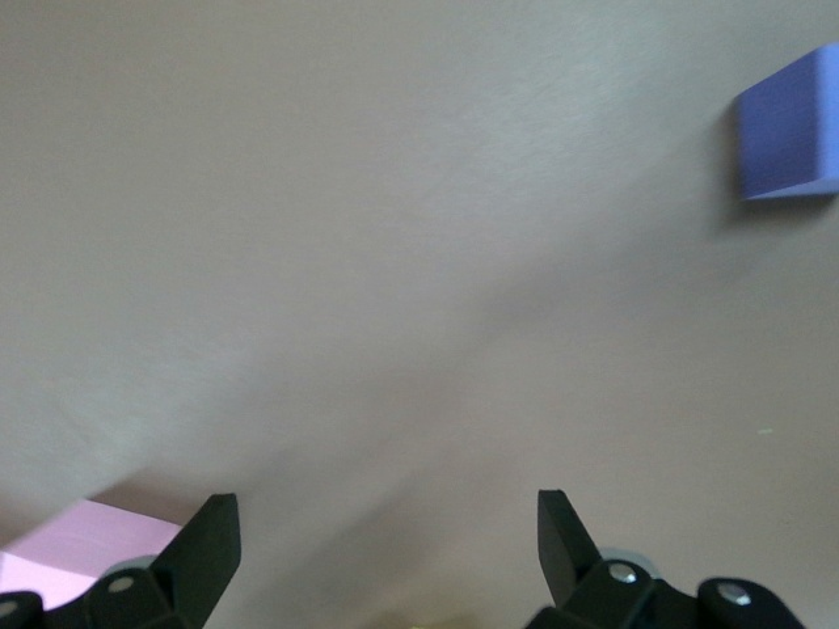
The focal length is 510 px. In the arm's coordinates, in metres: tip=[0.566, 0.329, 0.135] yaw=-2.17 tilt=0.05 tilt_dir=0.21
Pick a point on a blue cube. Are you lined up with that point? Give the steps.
Blue cube: at (788, 112)
Where the gripper would land: (410, 399)
Gap right in the picture ≈ 0.193 m
Gap up in the picture ≈ 0.152 m
Picture right, in the arm's axes = (cos(yaw), sin(yaw)) = (cos(-2.17), sin(-2.17)) = (-0.564, -0.826)
Picture up, in the arm's axes = (-sin(yaw), cos(yaw)) = (0.826, -0.564)
Move = gap right · picture right + gap up · picture up = 0.193 · (-0.564, -0.826) + 0.152 · (0.826, -0.564) = (0.017, -0.245) m
Goal = tip + move = (0.566, 0.329) + (0.017, -0.245) = (0.583, 0.084) m
Distance to move = √(0.017² + (-0.245)²) = 0.246 m
Lined up (within 0.02 m)? 0.246 ≥ 0.02, so no
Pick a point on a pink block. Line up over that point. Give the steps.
Pink block: at (57, 560)
Where the gripper would land: (410, 399)
Gap right in the picture ≈ -0.180 m
Gap up in the picture ≈ -0.070 m
Picture right, in the arm's axes = (cos(yaw), sin(yaw)) = (cos(-2.17), sin(-2.17)) = (-0.564, -0.826)
Picture up, in the arm's axes = (-sin(yaw), cos(yaw)) = (0.826, -0.564)
Move = gap right · picture right + gap up · picture up = -0.180 · (-0.564, -0.826) + (-0.070) · (0.826, -0.564) = (0.044, 0.188) m
Goal = tip + move = (0.566, 0.329) + (0.044, 0.188) = (0.610, 0.517) m
Distance to move = √(0.044² + 0.188²) = 0.193 m
Lined up before the move (within 0.02 m)? 0.193 ≥ 0.02, so no
